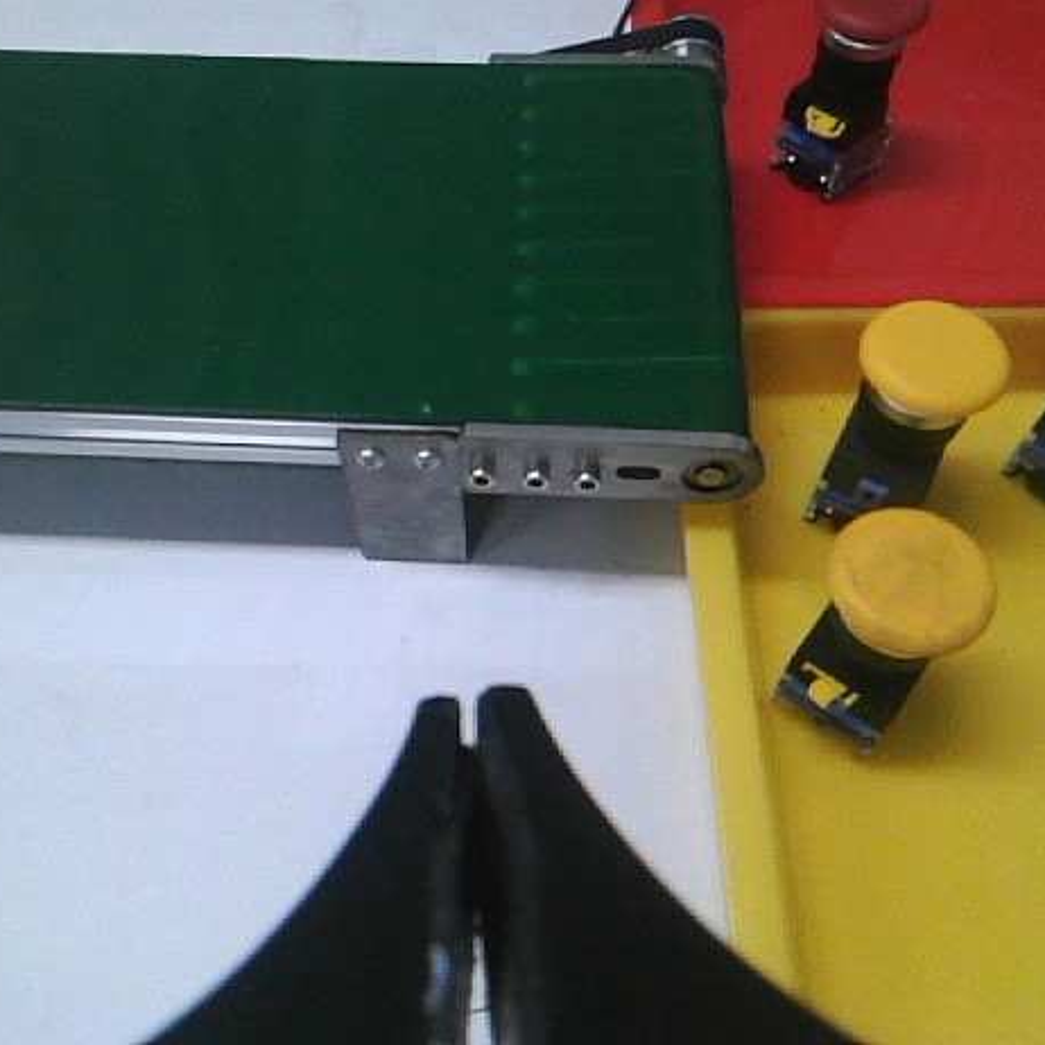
Is the yellow button near [912, 582]'s width under 0.7 inches? Reply YES or NO.
NO
